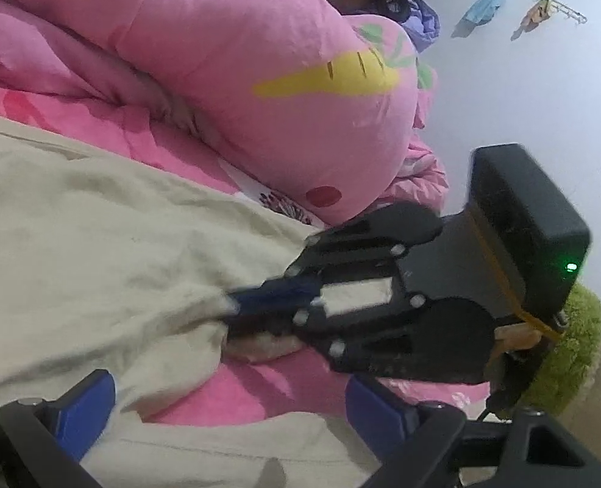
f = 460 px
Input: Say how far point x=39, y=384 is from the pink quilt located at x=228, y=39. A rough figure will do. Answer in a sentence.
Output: In the real scene, point x=39, y=384 and the pink quilt located at x=228, y=39 are separated by 366 mm, point to point.
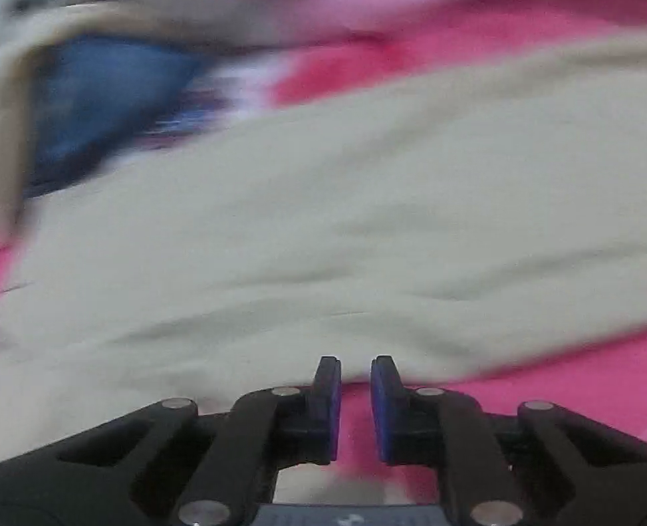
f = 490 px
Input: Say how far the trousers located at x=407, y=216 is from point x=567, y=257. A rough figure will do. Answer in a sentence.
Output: In the real scene, the trousers located at x=407, y=216 and point x=567, y=257 are separated by 83 mm, point to point.
